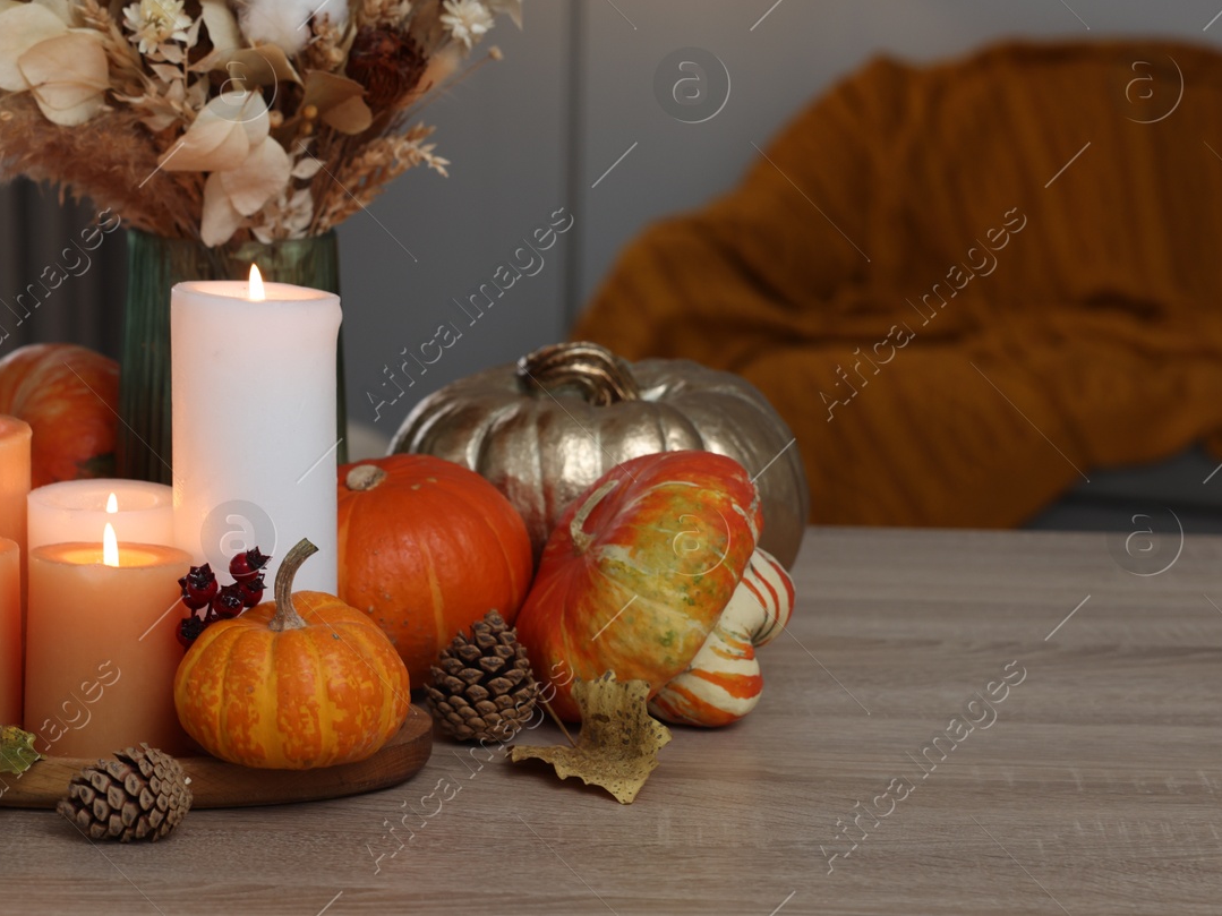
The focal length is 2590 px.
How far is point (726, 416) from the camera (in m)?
1.412
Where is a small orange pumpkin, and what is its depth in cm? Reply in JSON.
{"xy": [292, 681], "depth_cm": 108.8}
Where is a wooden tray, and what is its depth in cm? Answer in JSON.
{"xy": [17, 789], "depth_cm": 109.9}
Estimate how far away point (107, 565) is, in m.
1.119
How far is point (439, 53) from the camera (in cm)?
126.5
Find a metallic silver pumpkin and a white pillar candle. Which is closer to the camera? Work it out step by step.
Metallic silver pumpkin: at (607, 429), depth ≈ 137.7 cm
White pillar candle: at (254, 422), depth ≈ 115.6 cm
Compare the depths: 115.6 < 137.7
Answer: white pillar candle
